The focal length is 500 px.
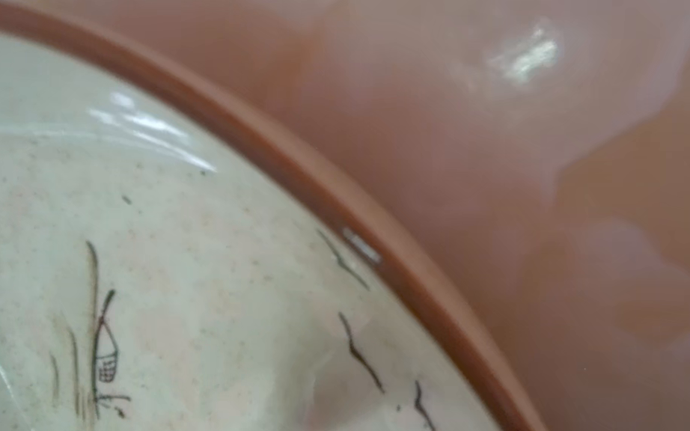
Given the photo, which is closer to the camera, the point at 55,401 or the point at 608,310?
the point at 608,310

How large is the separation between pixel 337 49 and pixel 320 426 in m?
0.069

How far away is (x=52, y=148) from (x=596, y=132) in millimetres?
97

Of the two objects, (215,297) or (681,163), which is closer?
(681,163)

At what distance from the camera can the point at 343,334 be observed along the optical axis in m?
0.092

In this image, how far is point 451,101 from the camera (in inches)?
2.91

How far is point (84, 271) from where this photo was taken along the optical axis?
0.116 metres

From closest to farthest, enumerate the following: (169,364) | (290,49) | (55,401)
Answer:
(290,49), (169,364), (55,401)

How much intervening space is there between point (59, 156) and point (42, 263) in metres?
0.030

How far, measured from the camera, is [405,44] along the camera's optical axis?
0.243ft

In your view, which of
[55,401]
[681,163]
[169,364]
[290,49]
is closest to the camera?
[681,163]

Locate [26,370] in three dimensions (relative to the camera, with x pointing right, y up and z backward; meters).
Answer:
(-0.083, -0.039, -0.143)

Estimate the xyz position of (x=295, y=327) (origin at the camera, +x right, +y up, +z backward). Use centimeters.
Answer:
(-0.9, -2.0, -9.7)

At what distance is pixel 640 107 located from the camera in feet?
0.204

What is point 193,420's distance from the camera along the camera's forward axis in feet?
0.398

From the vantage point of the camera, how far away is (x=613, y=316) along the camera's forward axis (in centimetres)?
7.3

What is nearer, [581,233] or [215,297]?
[581,233]

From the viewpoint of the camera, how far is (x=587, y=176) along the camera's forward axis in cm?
6.8

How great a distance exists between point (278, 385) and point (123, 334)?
40 millimetres

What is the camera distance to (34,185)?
110 mm

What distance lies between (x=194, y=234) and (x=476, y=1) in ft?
0.205

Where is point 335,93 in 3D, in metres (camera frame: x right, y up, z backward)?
(-0.001, 0.018, -0.082)
